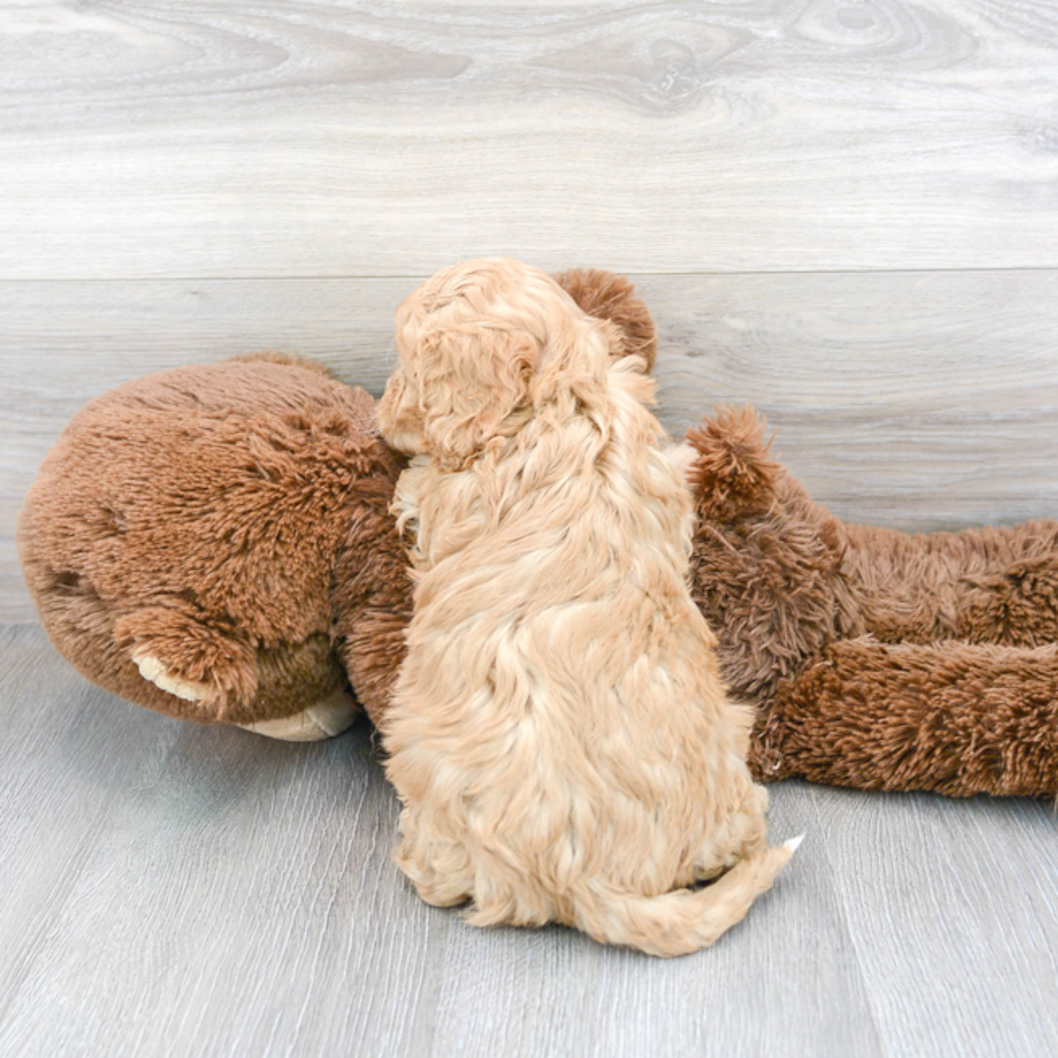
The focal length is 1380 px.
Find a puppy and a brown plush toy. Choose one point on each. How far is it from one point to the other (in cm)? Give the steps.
Puppy: at (554, 633), depth ≈ 55.9 cm
Brown plush toy: at (795, 609), depth ≈ 69.0 cm
Gap across the image ≈ 11.3 cm
Depth gap = 69.0 - 55.9 = 13.1 cm
Distance = √(gap across the image² + depth gap²) = √(11.3² + 13.1²) = 17.3 cm
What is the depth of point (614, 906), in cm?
55.9
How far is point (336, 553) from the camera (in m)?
0.646
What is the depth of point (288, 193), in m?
0.721
